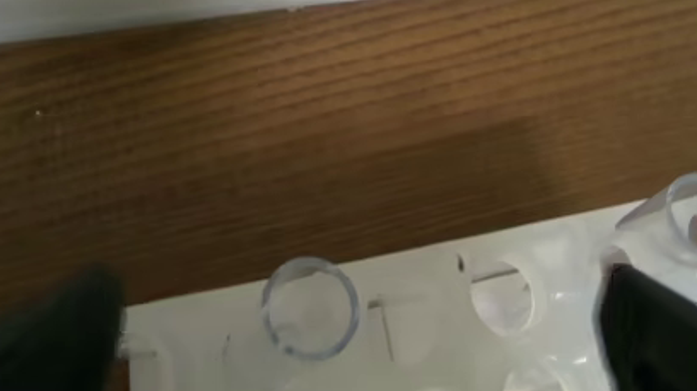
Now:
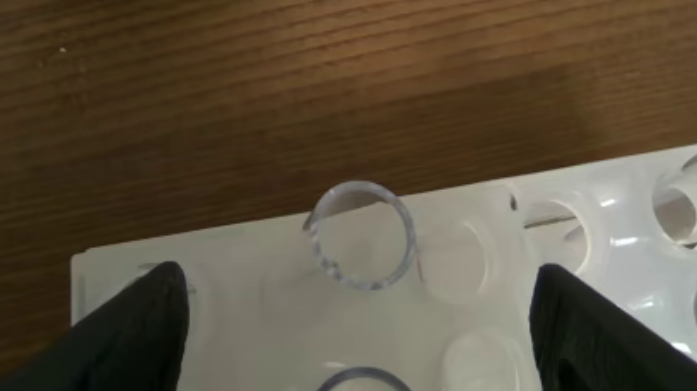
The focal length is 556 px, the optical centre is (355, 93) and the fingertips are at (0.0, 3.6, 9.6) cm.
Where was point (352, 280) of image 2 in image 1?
[302, 352]
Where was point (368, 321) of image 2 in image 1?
[323, 386]
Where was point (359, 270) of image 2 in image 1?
[318, 337]
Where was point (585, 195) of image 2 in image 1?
[528, 253]
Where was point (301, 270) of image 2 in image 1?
[257, 340]
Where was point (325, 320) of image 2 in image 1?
[285, 387]
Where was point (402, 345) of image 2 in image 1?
out of view
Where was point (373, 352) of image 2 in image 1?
out of view
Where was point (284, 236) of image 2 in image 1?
[247, 306]
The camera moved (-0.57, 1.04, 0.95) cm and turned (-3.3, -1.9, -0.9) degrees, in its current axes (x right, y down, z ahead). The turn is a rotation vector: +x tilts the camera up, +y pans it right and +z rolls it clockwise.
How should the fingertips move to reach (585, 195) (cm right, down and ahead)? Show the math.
Match in image 1: (528, 253)
Lens distortion: small
Corrected for the turn = (528, 253) rotated by (3.3, 1.9, 0.9) degrees = (543, 223)
Shift in x = 543 - 585 = -42 px
Pixels from centre = 543 - 355 = 188 px
Depth = (focal length × move right - pixels from centre × move ahead) / shift = (556 × (-0.57) - 188 × 0.95) / (-42) = (-316.92 - 178.6) / (-42) = -495.52 / (-42) = 11.8 cm
Right of the camera = (x - centre x) × depth / focal length = (585 - 355) × 11.8 / 556 = 4.9 cm
Down from the camera = (y - centre y) × depth / focal length = (195 - 93) × 11.8 / 556 = 2.2 cm
Offset = (right, down, depth) - fingertips = (4.9, 2.2, 11.8) - (0.0, 3.6, 9.6) = (4.9, -1.4, 2.2) cm
Between the fingers? no
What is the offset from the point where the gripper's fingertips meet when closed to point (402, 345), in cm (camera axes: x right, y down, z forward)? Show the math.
Match in image 1: out of view, so can't triangulate
Depth by eye ≈ 11.0 cm
Right of the camera = (x - centre x) × depth / focal length = (402 - 355) × 11.0 / 556 = 0.9 cm
Down from the camera = (y - centre y) × depth / focal length = (345 - 93) × 11.0 / 556 = 5.0 cm
Offset = (right, down, depth) - fingertips = (0.9, 5.0, 11.0) - (0.0, 3.6, 9.6) = (0.9, 1.4, 1.4) cm
Between the fingers? no
